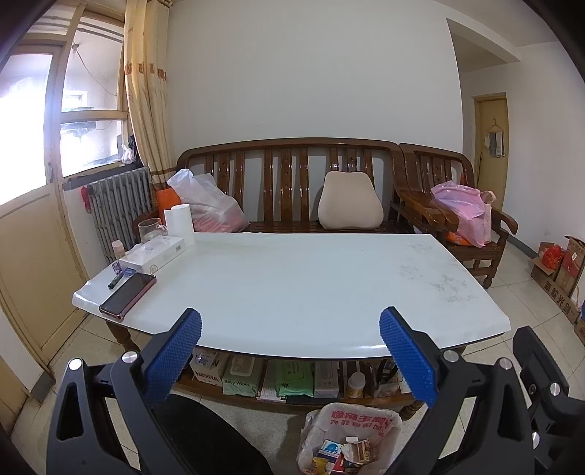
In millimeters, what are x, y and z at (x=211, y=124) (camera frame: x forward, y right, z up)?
(1427, -589, 907)

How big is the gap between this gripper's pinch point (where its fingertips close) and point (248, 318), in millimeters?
275

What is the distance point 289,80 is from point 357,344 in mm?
1633

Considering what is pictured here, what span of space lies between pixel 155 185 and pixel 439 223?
5.568 ft

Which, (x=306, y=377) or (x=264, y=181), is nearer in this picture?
(x=306, y=377)

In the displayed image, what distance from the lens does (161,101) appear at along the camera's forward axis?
1200 millimetres

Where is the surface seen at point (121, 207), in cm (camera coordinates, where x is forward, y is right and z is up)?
(104.8, -100.0, 22.9)

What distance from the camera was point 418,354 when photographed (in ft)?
0.225

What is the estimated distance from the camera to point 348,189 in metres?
1.338

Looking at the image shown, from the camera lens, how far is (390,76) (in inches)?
46.28

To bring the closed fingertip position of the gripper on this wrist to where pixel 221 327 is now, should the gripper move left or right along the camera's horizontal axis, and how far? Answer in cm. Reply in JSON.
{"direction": "left", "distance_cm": 11.7}

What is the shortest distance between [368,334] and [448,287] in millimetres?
249

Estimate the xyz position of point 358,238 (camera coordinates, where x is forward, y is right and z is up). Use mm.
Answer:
(674, 213, 24)

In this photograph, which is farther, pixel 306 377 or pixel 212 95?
pixel 212 95

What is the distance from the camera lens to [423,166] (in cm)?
137.0

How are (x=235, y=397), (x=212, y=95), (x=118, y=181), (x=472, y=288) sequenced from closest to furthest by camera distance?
(x=472, y=288) → (x=235, y=397) → (x=118, y=181) → (x=212, y=95)

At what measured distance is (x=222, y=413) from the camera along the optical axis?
610mm

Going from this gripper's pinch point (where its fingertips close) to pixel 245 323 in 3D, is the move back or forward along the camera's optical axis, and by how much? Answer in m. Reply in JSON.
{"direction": "forward", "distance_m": 0.237}

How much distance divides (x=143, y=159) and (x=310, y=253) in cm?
135.1

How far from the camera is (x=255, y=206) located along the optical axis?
1.602 meters

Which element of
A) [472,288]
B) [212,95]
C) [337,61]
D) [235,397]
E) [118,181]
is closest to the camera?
[472,288]

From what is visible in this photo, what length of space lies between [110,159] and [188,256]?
5.034ft

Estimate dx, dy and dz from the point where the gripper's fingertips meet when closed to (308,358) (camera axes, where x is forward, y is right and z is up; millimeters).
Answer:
(175, 28, -134)

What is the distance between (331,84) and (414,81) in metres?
0.672

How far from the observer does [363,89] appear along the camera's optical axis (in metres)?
1.251

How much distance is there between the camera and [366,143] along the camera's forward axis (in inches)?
54.30

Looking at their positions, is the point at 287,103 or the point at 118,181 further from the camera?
the point at 287,103
